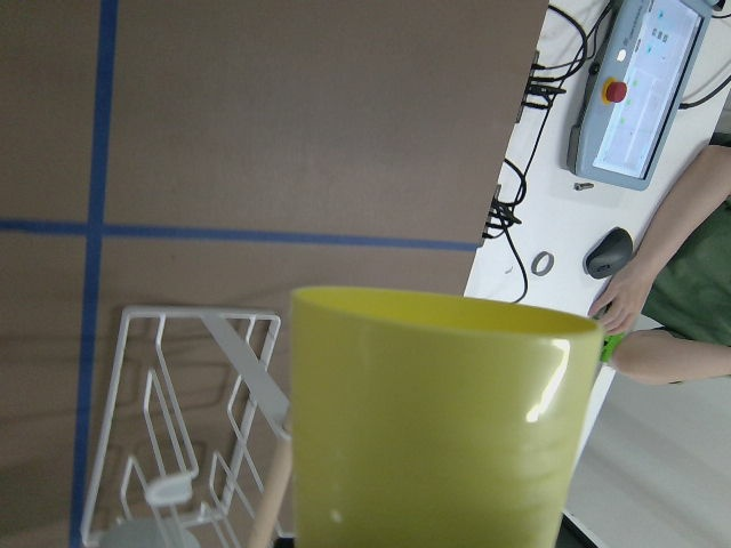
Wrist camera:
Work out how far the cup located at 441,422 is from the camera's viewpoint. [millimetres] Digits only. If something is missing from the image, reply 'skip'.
110
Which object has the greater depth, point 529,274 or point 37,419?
point 529,274
